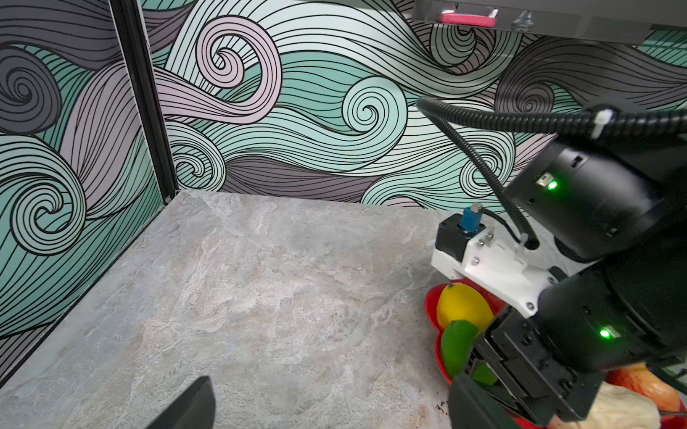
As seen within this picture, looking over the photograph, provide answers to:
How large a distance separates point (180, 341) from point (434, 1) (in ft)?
1.735

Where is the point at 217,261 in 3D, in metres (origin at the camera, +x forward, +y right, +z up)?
(0.454, -0.208, -0.074)

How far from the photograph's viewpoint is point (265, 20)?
1.697 feet

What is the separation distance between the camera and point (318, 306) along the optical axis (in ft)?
1.330

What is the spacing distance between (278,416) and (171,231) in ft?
1.219

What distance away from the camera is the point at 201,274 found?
0.430 m

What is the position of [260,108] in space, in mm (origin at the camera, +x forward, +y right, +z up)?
(591, -176, 206)

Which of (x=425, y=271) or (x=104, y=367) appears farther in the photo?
(x=425, y=271)

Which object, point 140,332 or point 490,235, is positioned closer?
point 490,235

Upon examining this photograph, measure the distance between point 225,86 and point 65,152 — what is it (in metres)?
0.284

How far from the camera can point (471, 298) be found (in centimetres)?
33.5

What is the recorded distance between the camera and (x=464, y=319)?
32.4 centimetres

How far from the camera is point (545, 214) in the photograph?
0.569ft

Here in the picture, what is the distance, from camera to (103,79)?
45.8 centimetres

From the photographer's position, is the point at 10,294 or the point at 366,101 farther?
the point at 366,101

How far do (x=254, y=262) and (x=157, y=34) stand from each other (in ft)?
1.433

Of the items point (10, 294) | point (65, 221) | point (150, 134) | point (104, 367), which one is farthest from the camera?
point (150, 134)

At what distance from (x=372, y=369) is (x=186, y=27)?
0.616 m

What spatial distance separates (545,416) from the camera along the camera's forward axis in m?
0.197

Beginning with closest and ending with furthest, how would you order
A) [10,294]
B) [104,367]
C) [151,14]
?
[104,367]
[10,294]
[151,14]

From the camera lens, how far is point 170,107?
58.0 cm

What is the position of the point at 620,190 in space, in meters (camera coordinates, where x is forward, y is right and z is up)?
(0.150, 0.140, 0.011)

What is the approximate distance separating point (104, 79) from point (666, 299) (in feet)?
2.261
